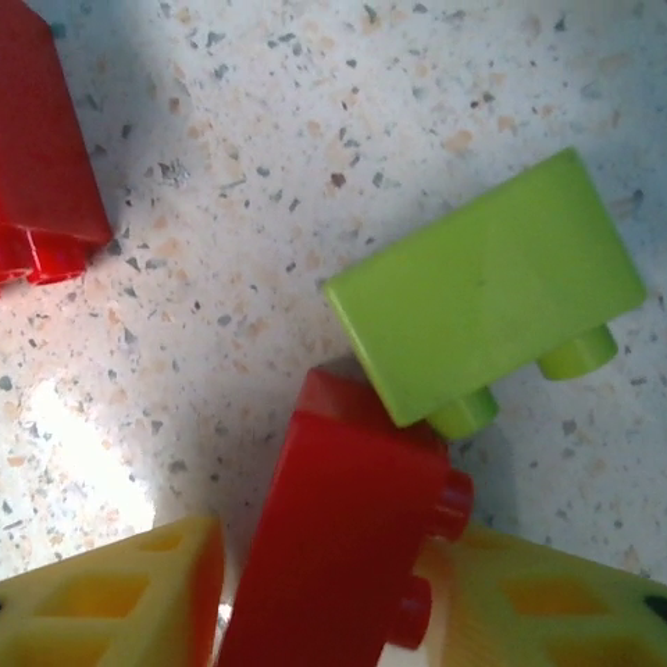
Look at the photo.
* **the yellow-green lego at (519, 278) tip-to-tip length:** 3cm
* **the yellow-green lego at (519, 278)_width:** 2cm
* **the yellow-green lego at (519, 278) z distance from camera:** 6cm
